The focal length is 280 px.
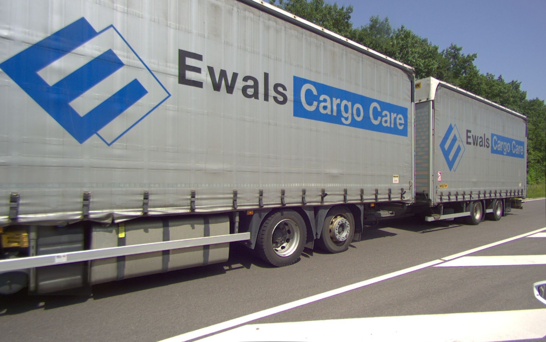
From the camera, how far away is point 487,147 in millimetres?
9514

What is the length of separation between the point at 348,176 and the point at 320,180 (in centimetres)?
70

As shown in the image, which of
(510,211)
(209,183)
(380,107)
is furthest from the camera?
(510,211)

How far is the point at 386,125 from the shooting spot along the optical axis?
6253 millimetres

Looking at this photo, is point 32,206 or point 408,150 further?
point 408,150

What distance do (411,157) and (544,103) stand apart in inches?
3487

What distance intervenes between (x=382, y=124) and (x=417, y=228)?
333 centimetres

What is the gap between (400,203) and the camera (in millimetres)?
7351

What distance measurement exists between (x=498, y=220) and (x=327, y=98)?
821 cm

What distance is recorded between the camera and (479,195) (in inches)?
357

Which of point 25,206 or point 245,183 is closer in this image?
point 25,206

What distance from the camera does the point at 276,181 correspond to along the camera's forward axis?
4.56 m

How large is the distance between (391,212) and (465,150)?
118 inches

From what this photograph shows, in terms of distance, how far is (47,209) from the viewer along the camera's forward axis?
2815mm

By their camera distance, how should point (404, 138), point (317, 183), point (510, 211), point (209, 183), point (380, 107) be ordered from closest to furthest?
point (209, 183) < point (317, 183) < point (380, 107) < point (404, 138) < point (510, 211)

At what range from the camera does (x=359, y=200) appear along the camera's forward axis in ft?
20.5

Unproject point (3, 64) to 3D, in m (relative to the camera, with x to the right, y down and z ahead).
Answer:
(-2.66, -1.02, 2.74)

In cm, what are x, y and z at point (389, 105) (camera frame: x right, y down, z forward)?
(257, -146, 628)

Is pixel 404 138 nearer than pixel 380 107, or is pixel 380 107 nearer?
pixel 380 107

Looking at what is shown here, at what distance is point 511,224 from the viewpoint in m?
8.61

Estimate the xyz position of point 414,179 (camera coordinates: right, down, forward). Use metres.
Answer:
(3.45, 0.14, 6.91)

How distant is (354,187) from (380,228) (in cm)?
279

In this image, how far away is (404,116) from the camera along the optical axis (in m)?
6.37
